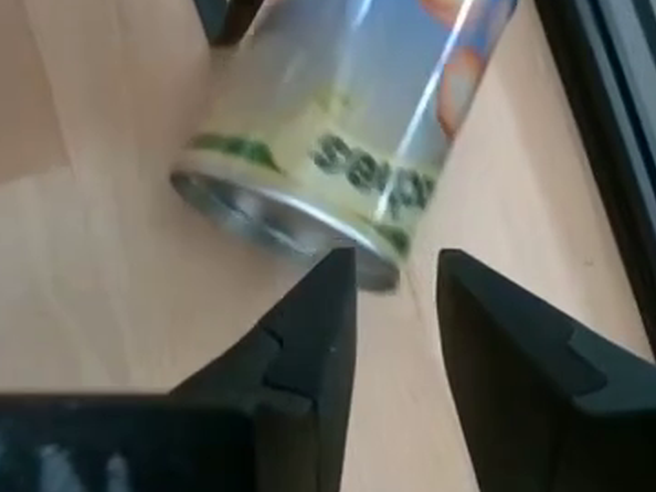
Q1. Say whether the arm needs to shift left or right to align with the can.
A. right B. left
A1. B.

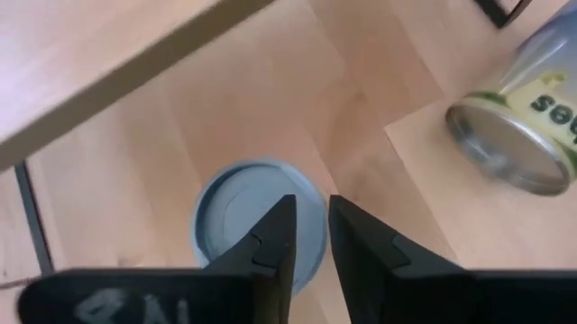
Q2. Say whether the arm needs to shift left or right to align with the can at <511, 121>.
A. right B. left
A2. A.

